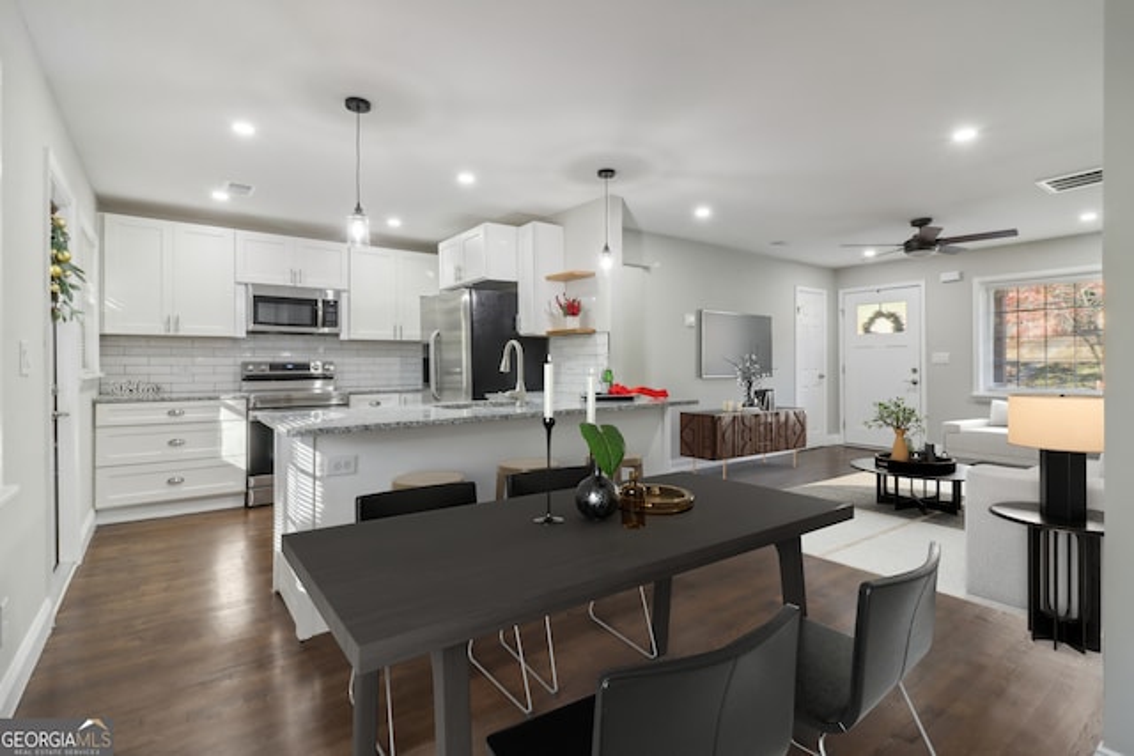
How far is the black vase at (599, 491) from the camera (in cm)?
165.6
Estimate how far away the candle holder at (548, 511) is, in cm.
164.4
